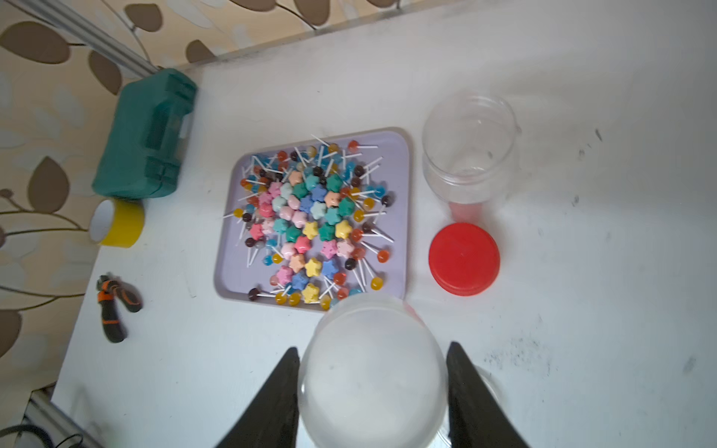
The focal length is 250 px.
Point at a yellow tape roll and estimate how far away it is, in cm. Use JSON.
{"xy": [118, 218], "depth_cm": 47.9}
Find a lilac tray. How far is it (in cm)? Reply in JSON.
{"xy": [235, 279], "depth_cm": 38.9}
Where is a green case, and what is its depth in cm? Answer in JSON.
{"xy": [138, 170], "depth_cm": 46.8}
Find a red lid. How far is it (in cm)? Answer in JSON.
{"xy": [464, 257], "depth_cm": 24.9}
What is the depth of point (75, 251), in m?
0.568
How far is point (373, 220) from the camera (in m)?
0.322
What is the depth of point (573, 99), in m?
0.271
